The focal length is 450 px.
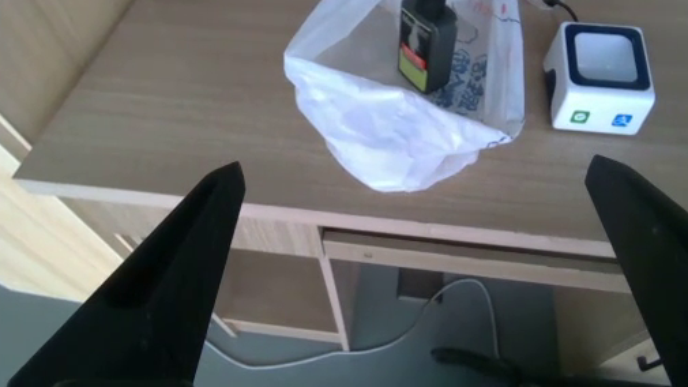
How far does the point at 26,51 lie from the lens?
498mm

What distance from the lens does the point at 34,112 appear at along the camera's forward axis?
521 mm

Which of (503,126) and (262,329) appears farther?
(262,329)

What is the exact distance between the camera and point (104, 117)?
1.677ft

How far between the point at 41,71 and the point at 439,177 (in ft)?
1.502

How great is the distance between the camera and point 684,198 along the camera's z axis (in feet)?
1.401

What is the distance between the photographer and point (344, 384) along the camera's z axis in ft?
3.253

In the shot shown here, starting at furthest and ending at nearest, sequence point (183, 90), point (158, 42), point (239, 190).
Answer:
point (158, 42)
point (183, 90)
point (239, 190)

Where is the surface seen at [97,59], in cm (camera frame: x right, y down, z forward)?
(-30.2, -16.5, 56.5)

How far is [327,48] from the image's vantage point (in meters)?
0.369

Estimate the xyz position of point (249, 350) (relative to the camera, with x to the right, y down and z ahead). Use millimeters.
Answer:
(-214, 363, 1045)

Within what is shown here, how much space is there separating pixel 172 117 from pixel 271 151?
0.412ft

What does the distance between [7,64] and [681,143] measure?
72.1 cm

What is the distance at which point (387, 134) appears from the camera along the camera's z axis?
14.83 inches

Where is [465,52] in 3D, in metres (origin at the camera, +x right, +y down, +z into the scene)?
(0.148, -0.171, 0.535)

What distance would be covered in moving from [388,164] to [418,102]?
5.7cm

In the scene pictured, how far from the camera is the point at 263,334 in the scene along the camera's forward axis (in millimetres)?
1064

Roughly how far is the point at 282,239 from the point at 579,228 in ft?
1.052

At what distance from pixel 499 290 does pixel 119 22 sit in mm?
951

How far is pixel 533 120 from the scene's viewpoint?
48.8cm

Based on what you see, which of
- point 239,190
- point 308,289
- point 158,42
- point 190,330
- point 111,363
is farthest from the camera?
point 308,289

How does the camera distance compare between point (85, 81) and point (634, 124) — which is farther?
point (85, 81)
